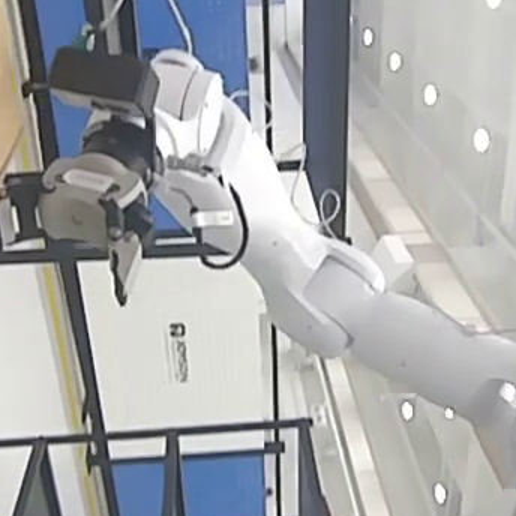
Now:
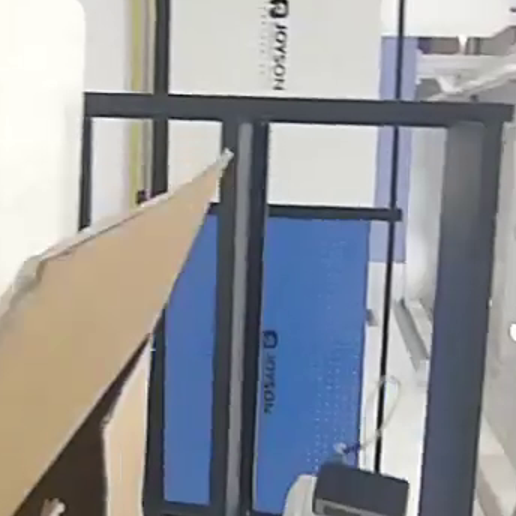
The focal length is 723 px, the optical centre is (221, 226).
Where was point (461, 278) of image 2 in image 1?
out of view
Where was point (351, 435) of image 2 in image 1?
hidden
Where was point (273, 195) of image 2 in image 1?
out of view
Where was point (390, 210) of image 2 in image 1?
out of view
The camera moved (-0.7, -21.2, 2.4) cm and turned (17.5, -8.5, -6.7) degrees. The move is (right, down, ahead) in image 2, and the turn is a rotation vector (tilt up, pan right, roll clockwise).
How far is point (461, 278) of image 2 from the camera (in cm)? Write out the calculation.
In image 1: out of view, so can't triangulate
Estimated depth ≈ 100.5 cm
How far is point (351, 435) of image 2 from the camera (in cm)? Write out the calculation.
In image 1: hidden, so can't triangulate
Estimated depth ≈ 317.1 cm
